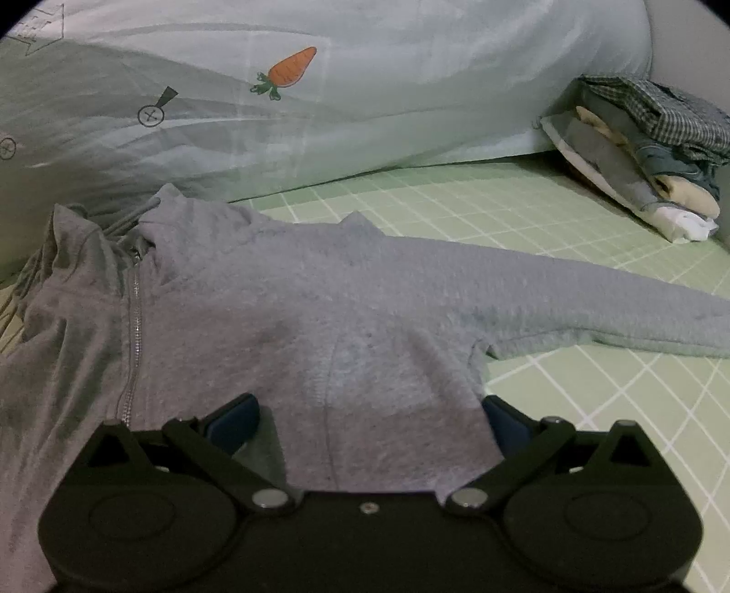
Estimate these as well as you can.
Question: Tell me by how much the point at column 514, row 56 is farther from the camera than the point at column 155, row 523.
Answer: 28.2 cm

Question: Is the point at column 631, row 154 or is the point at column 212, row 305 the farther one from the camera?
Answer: the point at column 631, row 154

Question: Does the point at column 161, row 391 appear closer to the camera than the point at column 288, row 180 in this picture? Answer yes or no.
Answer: yes

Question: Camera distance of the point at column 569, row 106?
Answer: 44.0 cm

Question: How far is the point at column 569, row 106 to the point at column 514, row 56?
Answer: 20.2 cm

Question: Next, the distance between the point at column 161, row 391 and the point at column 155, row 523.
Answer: 11.6 cm

